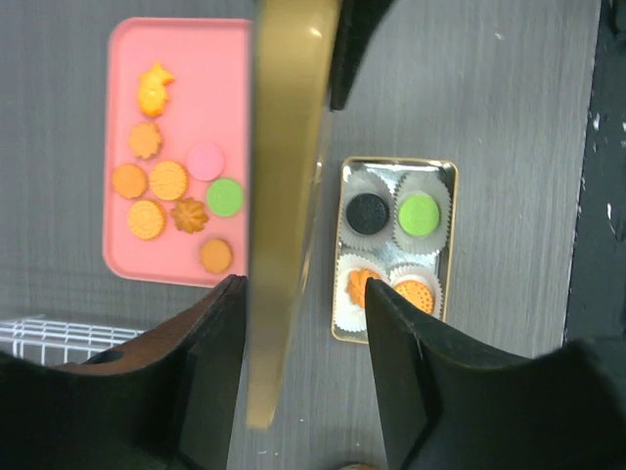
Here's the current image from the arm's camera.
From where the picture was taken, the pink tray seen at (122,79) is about four hundred fifty-five millimetres away.
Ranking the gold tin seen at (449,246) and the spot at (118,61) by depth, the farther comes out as the spot at (118,61).
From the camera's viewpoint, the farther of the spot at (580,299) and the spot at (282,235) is the spot at (580,299).
